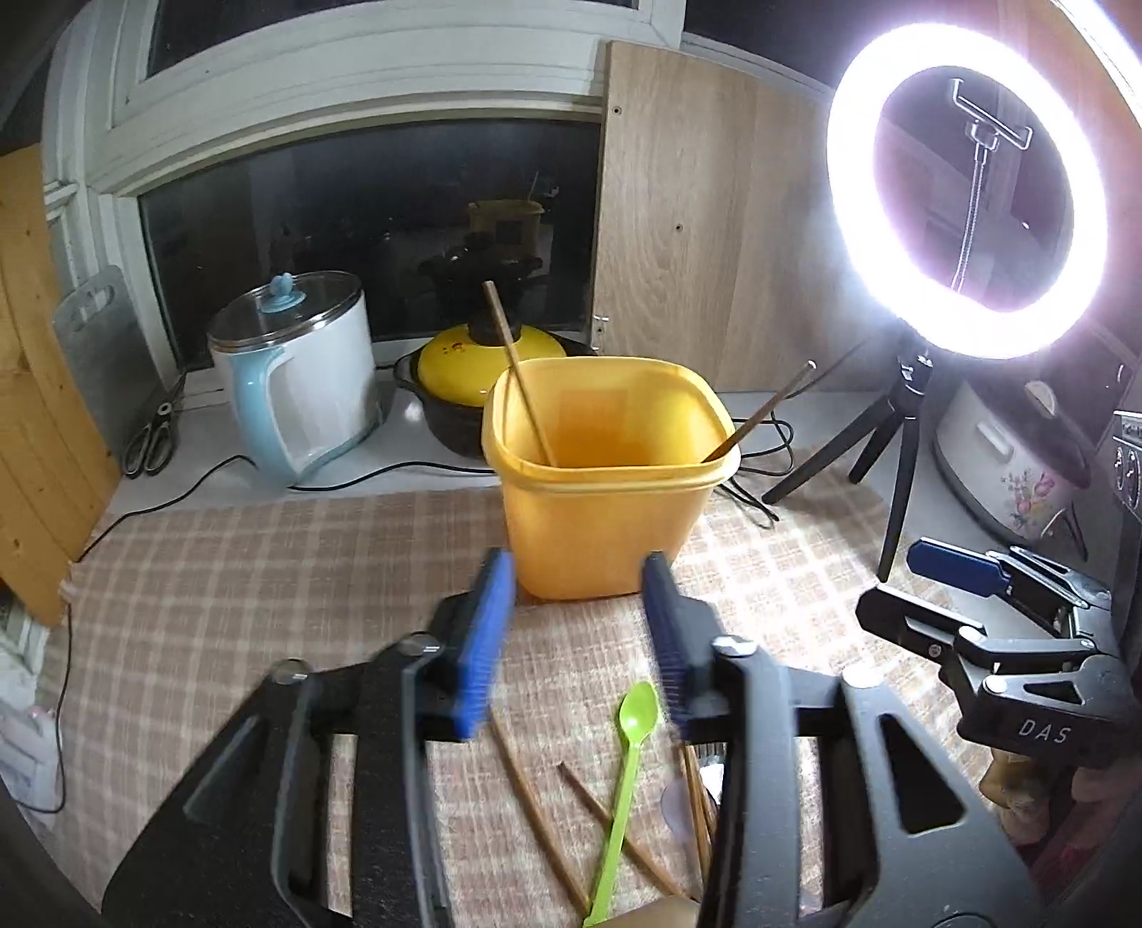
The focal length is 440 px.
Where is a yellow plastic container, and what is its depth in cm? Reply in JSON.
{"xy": [607, 500], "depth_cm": 22.6}
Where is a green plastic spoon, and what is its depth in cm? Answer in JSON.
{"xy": [628, 772], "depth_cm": 21.1}
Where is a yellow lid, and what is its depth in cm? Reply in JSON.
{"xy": [463, 372], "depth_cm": 36.5}
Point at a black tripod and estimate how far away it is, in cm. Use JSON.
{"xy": [906, 462], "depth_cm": 29.8}
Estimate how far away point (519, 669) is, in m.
0.266
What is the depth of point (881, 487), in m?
0.433
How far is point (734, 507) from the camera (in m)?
0.395
